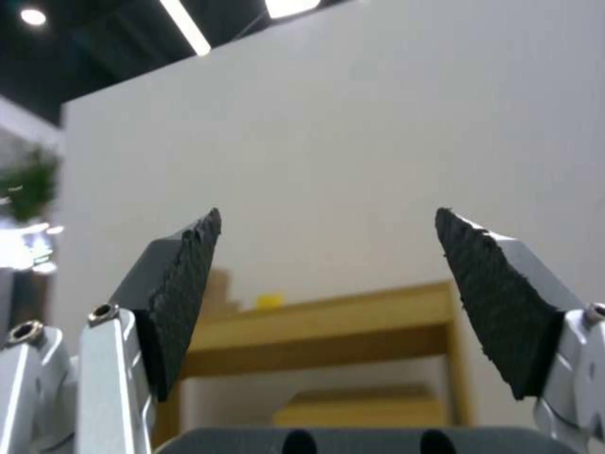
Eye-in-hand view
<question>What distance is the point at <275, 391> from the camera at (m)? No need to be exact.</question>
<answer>Approximately 1.58 m.</answer>
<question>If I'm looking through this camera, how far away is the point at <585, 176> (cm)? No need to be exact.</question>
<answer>The point at <585, 176> sits about 142 cm away.</answer>
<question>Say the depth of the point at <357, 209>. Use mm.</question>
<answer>Roughly 1647 mm from the viewpoint.</answer>
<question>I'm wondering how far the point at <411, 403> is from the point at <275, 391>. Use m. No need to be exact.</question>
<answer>Straight line: 0.75 m.</answer>
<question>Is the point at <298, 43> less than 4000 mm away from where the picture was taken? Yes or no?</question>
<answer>yes</answer>
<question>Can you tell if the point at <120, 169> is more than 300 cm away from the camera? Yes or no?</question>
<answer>no</answer>
